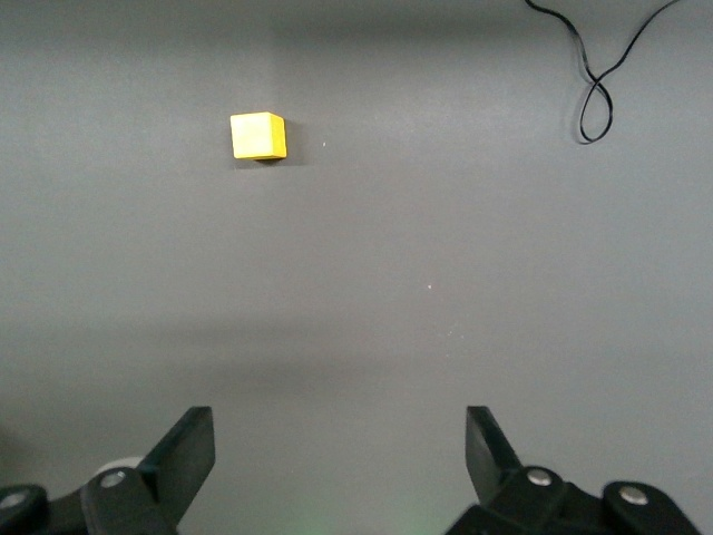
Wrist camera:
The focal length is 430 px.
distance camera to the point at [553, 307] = 58.7 centimetres
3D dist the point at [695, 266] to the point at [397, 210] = 40.7 centimetres
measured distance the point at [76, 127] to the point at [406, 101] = 43.2 centimetres
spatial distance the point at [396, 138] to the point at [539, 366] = 37.1 centimetres
